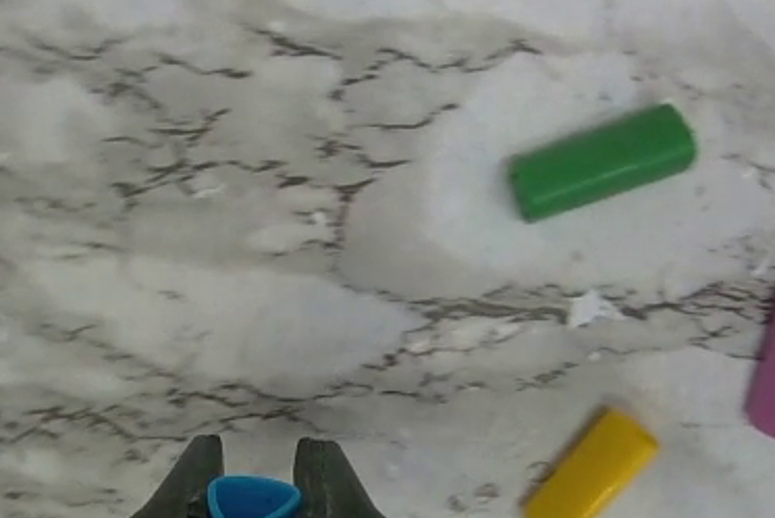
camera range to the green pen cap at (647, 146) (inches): 6
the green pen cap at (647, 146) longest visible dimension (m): 0.03
